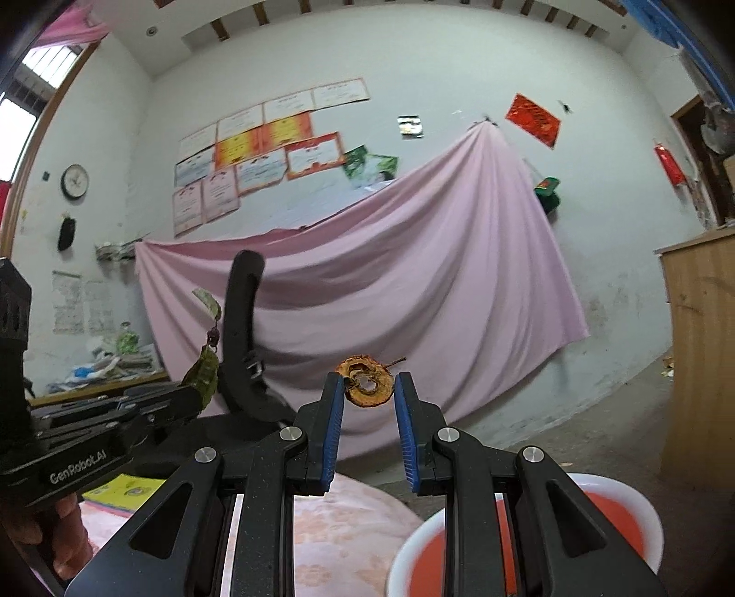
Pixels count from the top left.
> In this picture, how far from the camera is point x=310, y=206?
~117.3cm
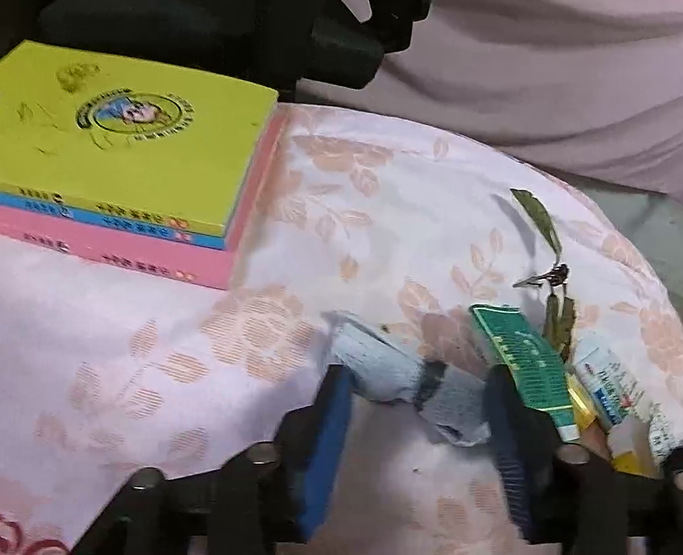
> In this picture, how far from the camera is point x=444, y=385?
~12.1cm
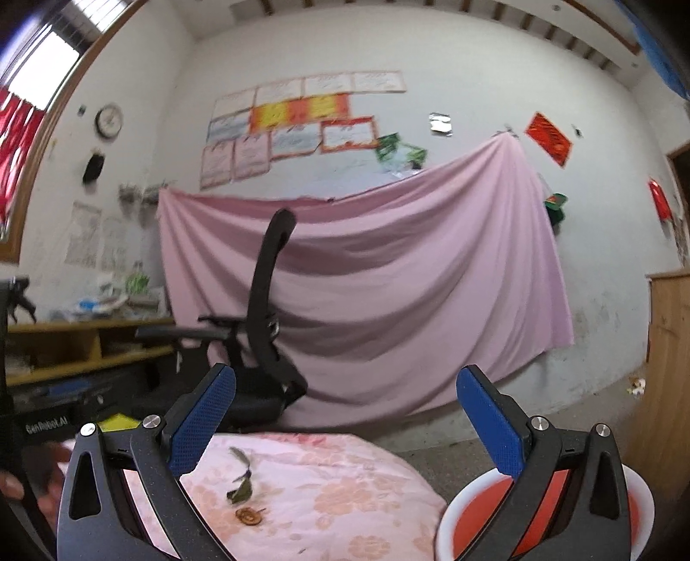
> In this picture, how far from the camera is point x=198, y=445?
~7.2cm
